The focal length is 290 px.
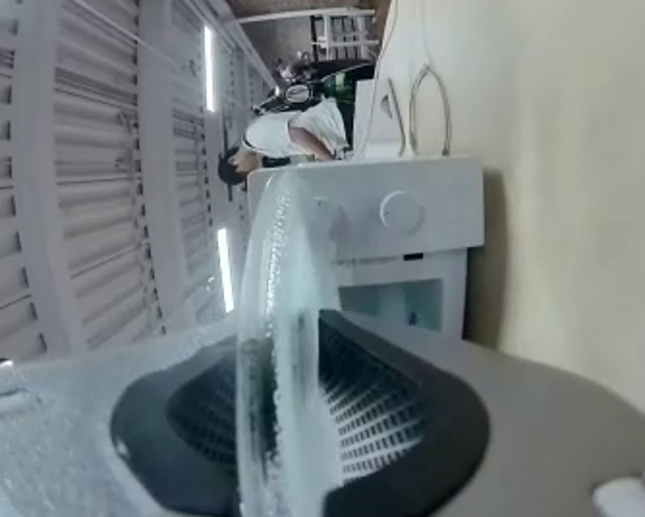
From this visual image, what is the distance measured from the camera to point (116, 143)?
212.6cm

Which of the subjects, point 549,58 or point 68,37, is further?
point 68,37

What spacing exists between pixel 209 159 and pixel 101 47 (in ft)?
7.989

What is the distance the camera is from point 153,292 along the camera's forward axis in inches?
113.25

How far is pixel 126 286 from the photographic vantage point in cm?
244.7

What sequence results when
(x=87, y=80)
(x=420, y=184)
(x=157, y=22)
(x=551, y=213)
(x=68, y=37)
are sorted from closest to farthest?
(x=551, y=213) → (x=420, y=184) → (x=68, y=37) → (x=87, y=80) → (x=157, y=22)

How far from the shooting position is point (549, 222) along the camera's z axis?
20.6 centimetres

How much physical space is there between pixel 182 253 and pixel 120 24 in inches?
95.17

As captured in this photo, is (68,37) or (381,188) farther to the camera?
(68,37)

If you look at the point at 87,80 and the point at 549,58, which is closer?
the point at 549,58

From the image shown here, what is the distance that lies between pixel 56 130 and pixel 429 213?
2440 mm

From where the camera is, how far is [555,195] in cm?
19.2

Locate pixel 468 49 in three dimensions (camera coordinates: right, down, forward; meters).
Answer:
(0.168, -0.219, 0.246)

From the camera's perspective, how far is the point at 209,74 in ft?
9.090

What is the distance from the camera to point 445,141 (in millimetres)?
368

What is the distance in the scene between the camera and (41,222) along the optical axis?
125.7cm

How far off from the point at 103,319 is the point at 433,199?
274.1 centimetres

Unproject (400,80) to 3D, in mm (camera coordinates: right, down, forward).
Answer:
(168, -356, 510)

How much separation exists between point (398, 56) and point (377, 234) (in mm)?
445

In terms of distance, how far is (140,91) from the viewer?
2260mm

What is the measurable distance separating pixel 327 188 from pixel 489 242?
19.2 cm

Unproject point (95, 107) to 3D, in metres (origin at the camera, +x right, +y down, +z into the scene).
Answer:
(-1.898, -1.131, 1.779)

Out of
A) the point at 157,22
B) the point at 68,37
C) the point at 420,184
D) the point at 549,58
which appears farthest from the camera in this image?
the point at 157,22
